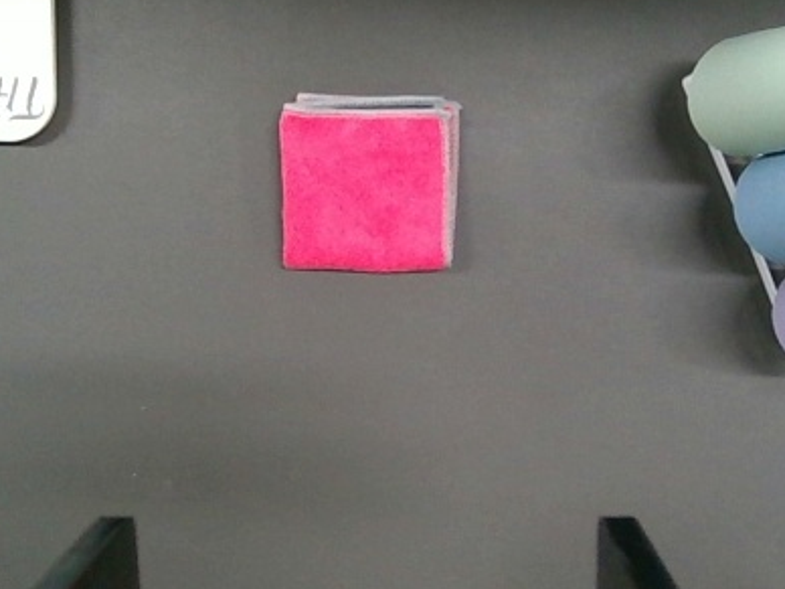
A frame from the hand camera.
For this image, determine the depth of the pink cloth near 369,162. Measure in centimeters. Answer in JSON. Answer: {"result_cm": 54.6}
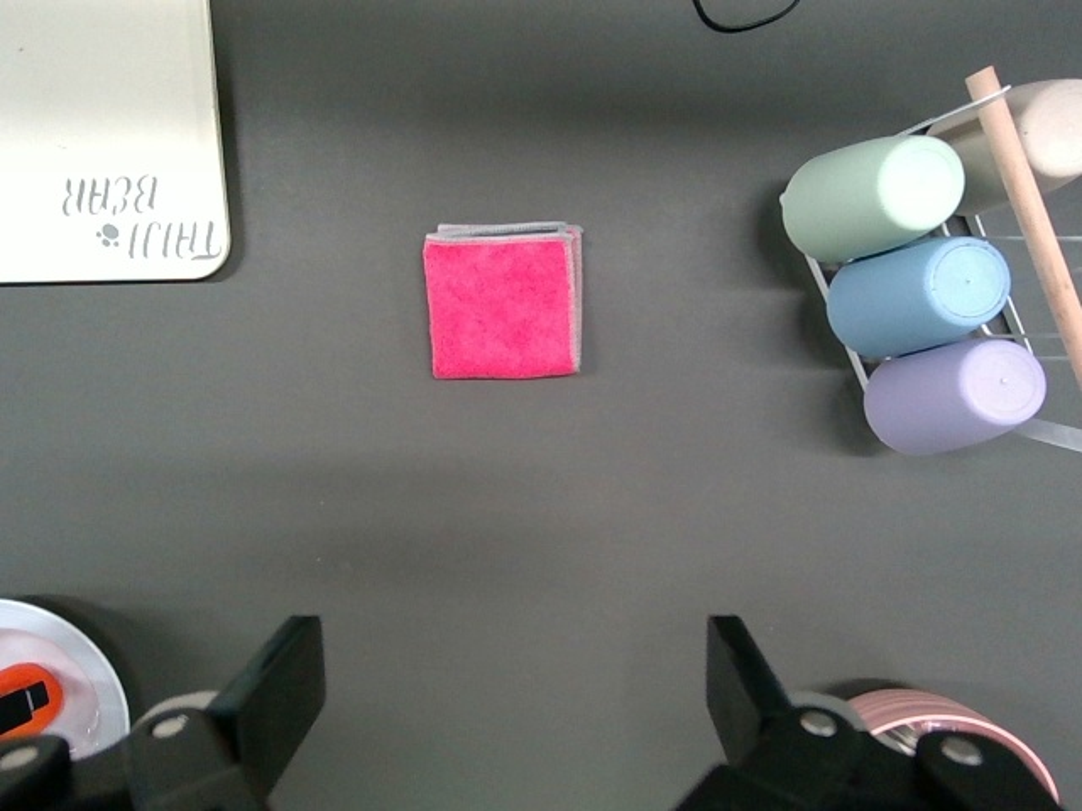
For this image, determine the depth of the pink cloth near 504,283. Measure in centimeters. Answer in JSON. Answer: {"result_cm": 51.9}
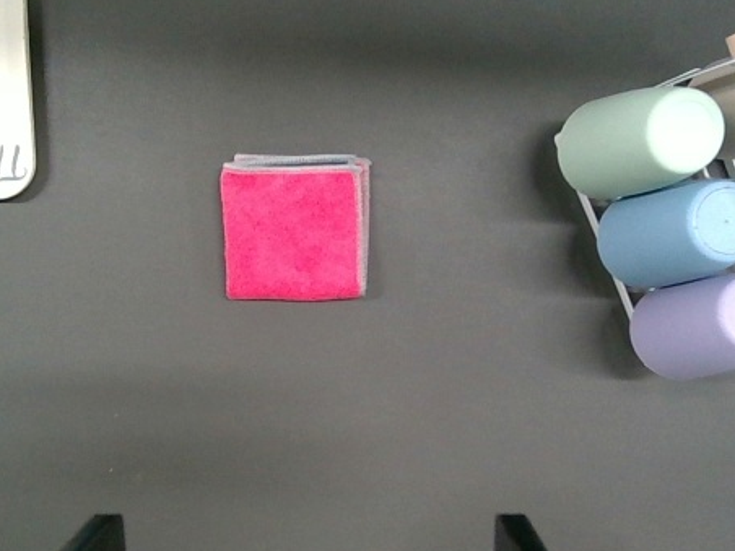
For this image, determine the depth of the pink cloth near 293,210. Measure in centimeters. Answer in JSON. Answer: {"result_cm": 53.0}
